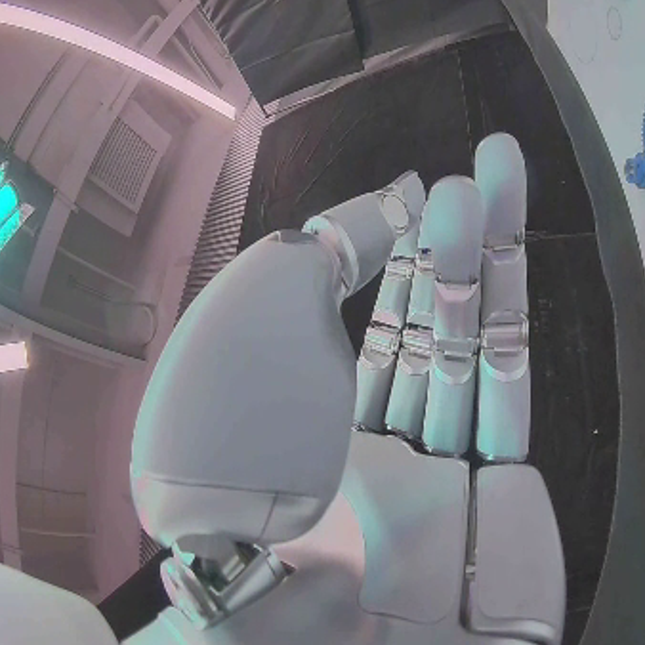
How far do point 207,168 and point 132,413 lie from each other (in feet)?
4.512

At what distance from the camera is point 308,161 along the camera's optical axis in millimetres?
1053

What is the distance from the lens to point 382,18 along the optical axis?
81.7cm

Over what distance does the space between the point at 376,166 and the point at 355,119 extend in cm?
28.3

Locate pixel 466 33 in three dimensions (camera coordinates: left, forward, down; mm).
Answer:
(-665, 763, -1043)

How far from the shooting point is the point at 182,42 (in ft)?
5.456

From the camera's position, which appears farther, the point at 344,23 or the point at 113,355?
the point at 113,355

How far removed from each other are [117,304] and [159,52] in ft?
5.823

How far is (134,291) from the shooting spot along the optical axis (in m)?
1.511

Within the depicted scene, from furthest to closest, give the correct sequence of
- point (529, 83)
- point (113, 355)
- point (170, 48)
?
point (170, 48), point (113, 355), point (529, 83)

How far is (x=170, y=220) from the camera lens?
159.2 centimetres

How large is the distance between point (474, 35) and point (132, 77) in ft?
6.553

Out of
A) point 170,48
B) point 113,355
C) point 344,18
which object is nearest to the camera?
point 344,18

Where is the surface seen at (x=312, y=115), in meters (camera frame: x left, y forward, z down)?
(0.059, 1.135, -0.832)

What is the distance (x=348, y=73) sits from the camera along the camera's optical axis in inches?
42.13

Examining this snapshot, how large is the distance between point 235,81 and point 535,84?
2.297 meters

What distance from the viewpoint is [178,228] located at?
1.535 meters

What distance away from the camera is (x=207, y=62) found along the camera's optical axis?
1909 millimetres

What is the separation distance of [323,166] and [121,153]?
5.100 feet

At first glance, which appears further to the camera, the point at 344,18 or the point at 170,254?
the point at 170,254

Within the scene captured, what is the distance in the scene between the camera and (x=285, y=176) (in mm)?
1108

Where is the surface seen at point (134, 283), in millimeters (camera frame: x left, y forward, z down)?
(1302, 1519, -179)

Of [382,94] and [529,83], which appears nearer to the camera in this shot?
[529,83]
